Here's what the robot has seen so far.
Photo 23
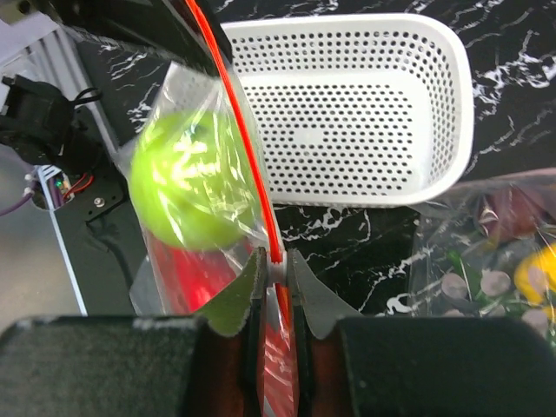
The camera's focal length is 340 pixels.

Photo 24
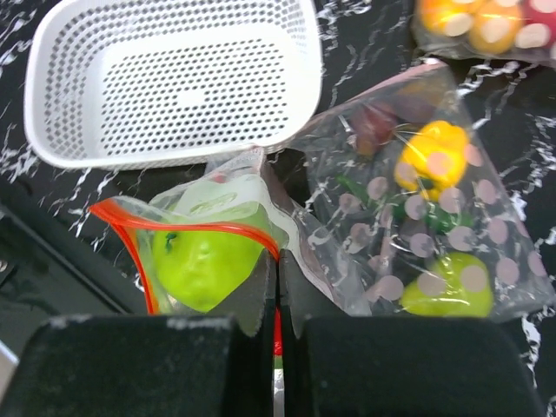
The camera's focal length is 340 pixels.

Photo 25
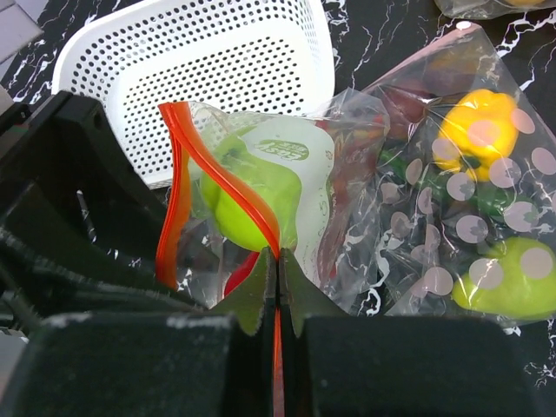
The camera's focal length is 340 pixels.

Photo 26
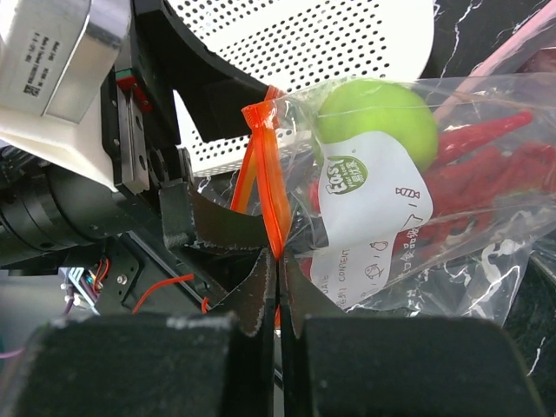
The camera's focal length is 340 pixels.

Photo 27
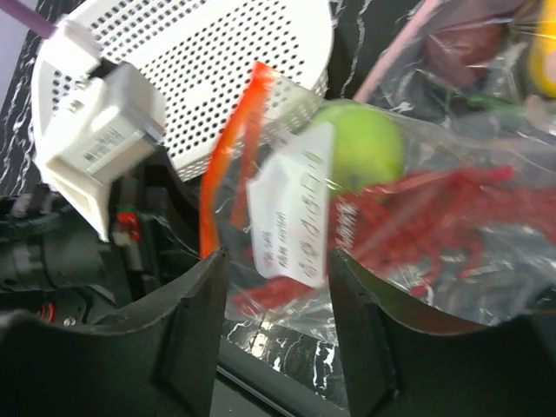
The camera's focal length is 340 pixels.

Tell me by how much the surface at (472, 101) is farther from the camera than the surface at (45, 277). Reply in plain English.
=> About 94 millimeters further away.
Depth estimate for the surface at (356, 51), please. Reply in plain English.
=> The camera is 348 millimeters from the surface at (356, 51).
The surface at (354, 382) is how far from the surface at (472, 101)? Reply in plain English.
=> 272 millimeters
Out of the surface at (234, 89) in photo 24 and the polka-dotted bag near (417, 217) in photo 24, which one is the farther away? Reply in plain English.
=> The farther one is the surface at (234, 89) in photo 24.
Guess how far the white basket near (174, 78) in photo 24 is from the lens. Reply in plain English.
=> About 488 millimeters.
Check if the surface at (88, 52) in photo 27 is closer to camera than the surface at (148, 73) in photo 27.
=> Yes.
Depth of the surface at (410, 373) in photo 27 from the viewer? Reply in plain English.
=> Looks like 56 millimeters.
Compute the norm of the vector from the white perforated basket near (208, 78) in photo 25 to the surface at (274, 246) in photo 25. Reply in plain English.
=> approx 409 millimeters
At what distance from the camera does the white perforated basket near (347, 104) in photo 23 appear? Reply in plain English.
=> Its depth is about 468 millimeters.
